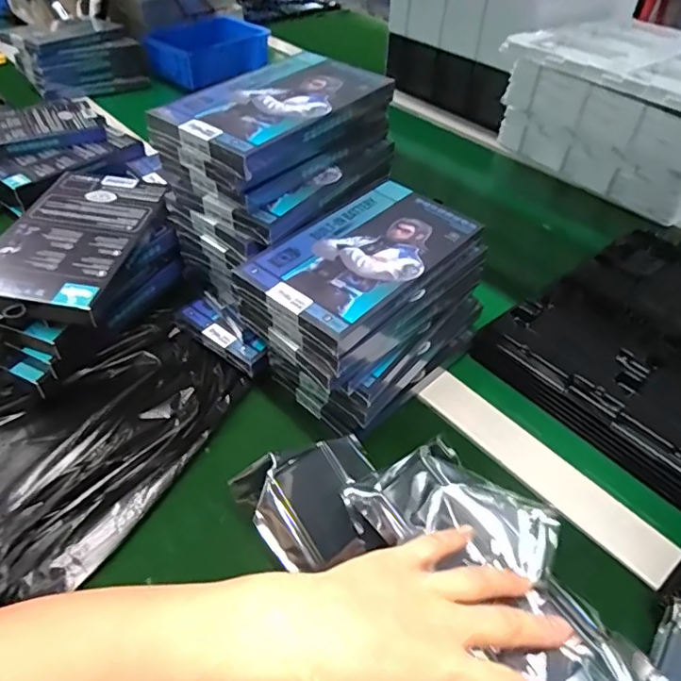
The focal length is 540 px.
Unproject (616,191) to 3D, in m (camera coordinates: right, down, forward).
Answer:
(0.368, -0.199, 0.722)

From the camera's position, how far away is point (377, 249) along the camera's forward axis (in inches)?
15.02

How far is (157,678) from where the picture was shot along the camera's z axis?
9.60 inches

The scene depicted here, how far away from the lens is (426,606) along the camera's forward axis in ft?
0.89

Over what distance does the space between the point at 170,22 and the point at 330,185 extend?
79.2cm

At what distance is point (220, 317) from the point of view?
0.47 meters

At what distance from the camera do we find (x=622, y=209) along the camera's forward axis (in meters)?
0.73

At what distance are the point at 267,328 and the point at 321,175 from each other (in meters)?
0.13

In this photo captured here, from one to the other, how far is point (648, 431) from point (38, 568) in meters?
0.43

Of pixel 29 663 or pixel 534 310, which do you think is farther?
pixel 534 310

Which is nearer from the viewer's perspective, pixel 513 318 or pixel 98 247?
pixel 98 247

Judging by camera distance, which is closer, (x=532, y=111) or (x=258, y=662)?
(x=258, y=662)

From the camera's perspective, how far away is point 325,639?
24.8 cm

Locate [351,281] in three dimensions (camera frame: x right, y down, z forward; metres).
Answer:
(0.007, -0.039, 0.355)

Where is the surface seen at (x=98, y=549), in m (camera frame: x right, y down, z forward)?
(-0.157, 0.135, 0.351)

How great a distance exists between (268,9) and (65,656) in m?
1.35

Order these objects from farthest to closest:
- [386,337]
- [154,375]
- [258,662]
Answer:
[154,375]
[386,337]
[258,662]

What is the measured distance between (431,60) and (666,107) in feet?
1.41

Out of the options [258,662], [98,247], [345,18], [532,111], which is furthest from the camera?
[345,18]

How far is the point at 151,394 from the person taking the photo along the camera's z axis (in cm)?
44.1

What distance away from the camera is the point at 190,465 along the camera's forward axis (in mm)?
401

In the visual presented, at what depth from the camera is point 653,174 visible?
0.67 m

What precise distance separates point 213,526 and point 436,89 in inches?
33.17
